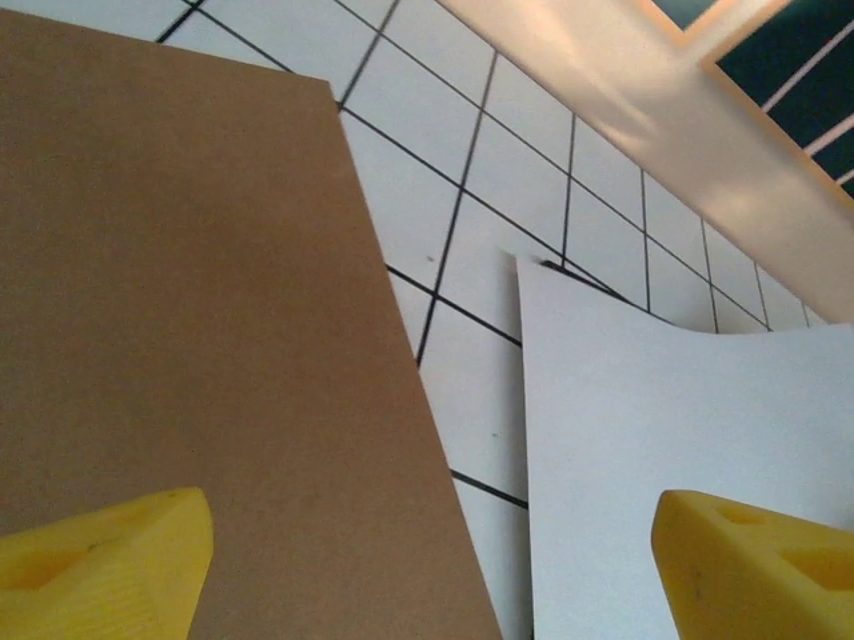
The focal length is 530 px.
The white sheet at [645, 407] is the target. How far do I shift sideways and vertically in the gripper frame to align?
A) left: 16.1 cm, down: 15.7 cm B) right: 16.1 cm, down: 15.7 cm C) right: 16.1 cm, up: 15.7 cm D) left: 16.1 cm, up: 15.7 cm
B
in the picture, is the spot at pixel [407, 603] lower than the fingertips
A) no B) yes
B
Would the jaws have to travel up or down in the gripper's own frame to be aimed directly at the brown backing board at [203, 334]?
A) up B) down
B
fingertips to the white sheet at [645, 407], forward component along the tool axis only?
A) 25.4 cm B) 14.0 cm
A
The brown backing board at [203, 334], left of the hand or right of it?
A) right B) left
B
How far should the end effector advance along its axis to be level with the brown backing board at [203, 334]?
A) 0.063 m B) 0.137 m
B
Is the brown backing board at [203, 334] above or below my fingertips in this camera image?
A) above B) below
A
